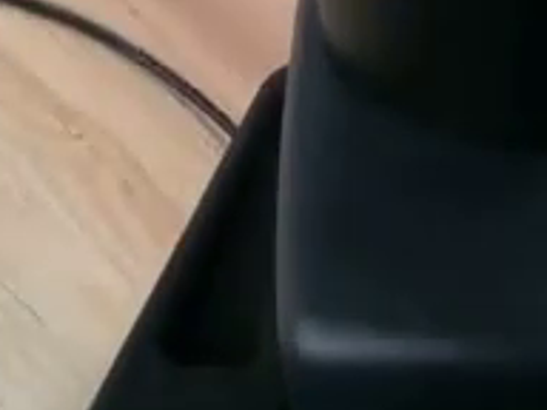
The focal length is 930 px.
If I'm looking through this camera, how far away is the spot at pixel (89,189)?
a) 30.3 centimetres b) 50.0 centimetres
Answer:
a)
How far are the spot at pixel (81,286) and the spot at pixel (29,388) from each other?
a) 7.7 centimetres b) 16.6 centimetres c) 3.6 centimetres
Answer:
c)
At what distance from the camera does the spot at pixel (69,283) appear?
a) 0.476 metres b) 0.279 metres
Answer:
b)
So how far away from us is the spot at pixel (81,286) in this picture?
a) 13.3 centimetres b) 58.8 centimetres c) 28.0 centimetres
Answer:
c)
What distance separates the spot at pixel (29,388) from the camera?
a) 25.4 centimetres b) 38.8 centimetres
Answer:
a)
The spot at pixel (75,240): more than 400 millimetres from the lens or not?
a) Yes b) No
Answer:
b)
